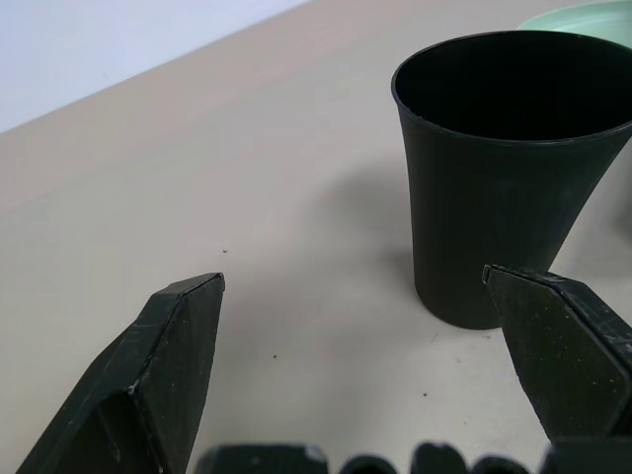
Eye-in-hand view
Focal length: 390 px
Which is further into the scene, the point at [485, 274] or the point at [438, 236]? point at [438, 236]
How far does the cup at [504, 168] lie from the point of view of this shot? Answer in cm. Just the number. 10.7
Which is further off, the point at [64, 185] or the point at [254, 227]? point at [64, 185]
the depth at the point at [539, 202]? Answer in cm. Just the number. 11.5
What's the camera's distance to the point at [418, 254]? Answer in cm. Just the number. 16.3
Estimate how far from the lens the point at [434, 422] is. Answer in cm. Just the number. 14.5
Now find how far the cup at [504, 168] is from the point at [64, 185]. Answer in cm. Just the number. 31.0
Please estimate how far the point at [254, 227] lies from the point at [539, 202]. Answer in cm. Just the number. 15.6
